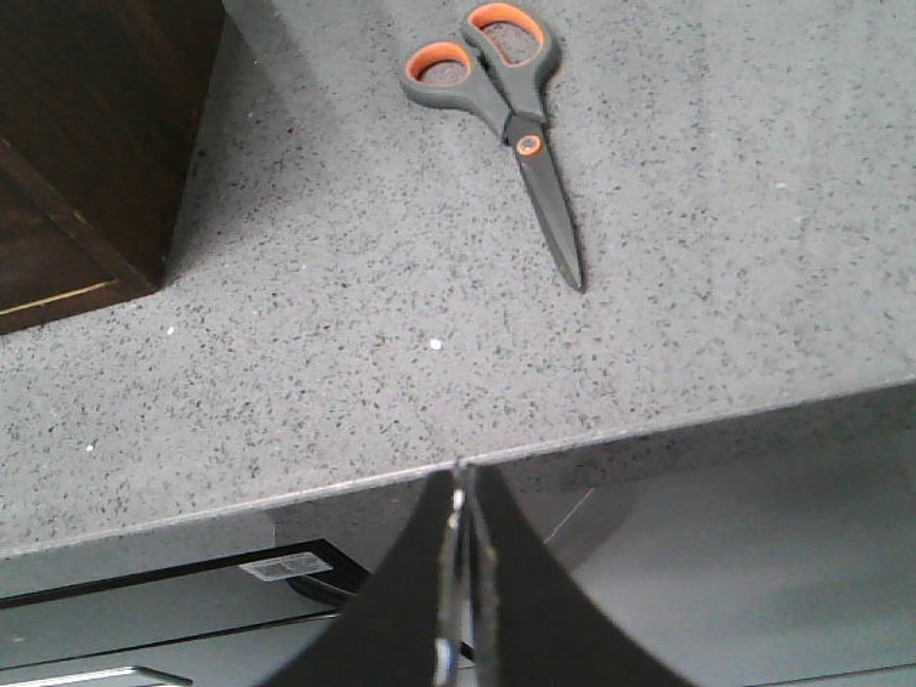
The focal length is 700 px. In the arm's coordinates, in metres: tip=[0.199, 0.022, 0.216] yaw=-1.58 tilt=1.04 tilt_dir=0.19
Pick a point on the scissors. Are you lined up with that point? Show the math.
Scissors: at (501, 93)
Going straight down, the gripper lands at: (589, 658)
Gap right in the picture ≈ -0.006 m
Gap up in the picture ≈ 0.253 m
Picture right, in the arm's axes = (cos(yaw), sin(yaw)) = (cos(-1.58), sin(-1.58)) = (-0.009, -1.000)
Picture up, in the arm's axes = (-sin(yaw), cos(yaw)) = (1.000, -0.009)
Move = gap right * picture right + gap up * picture up = -0.006 * (-0.009, -1.000) + 0.253 * (1.000, -0.009) = (0.253, 0.004) m
Goal = tip + move = (0.199, 0.022) + (0.253, 0.004) = (0.452, 0.026) m
Distance to move = sqrt(0.253^2 + 0.004^2) = 0.253 m
Lined up (within 0.02 m)? 0.253 >= 0.02, so no
